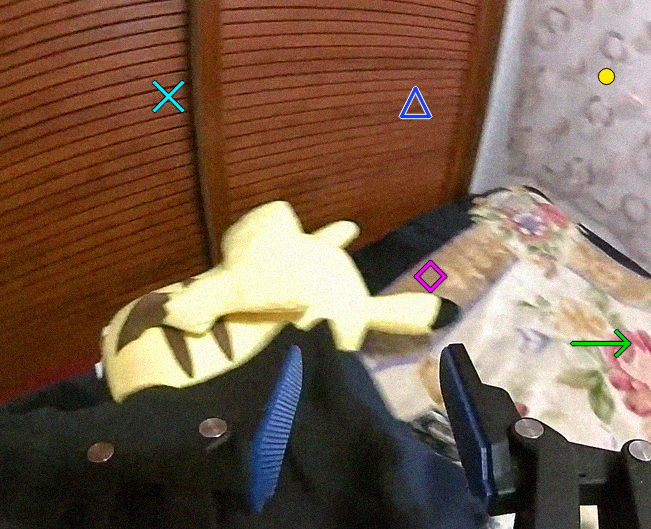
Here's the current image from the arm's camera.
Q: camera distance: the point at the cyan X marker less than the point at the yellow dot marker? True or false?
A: True.
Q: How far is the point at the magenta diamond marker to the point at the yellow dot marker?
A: 1266 millimeters.
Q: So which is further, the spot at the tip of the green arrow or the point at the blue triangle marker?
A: The point at the blue triangle marker.
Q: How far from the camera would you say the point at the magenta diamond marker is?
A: 782 millimeters.
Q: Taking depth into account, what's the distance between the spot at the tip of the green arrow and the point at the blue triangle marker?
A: 762 millimeters.
